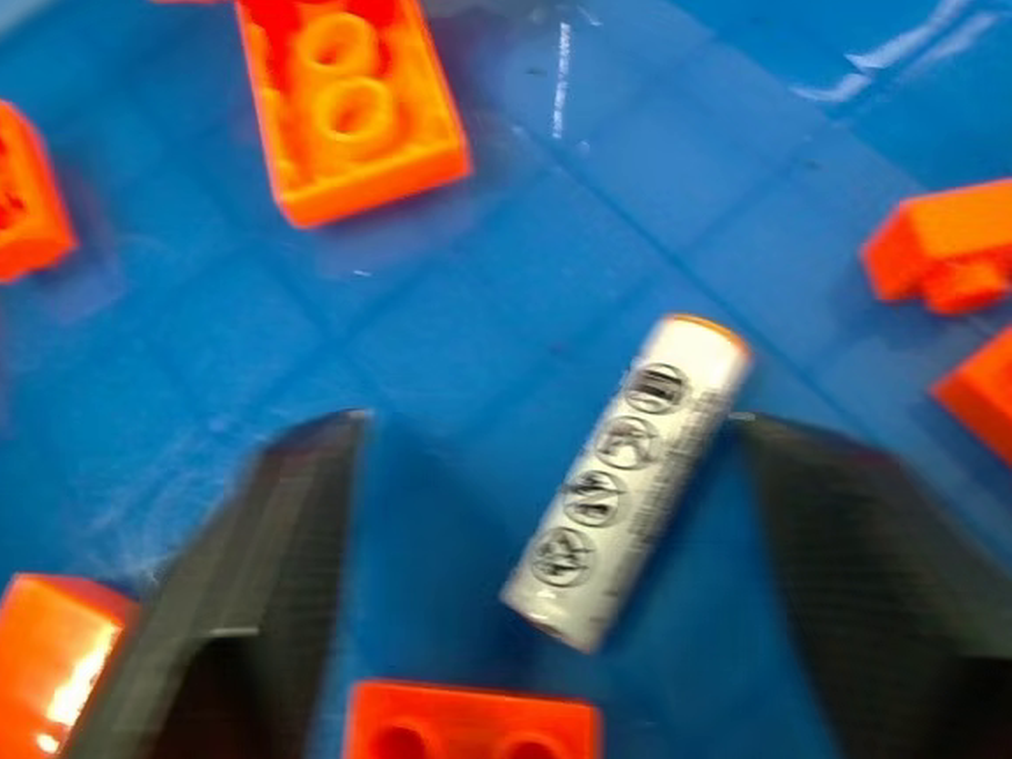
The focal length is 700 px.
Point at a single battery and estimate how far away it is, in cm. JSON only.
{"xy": [629, 485], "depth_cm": 9.5}
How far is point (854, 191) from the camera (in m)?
0.118
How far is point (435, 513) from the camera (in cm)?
10.9
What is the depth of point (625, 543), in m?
0.094
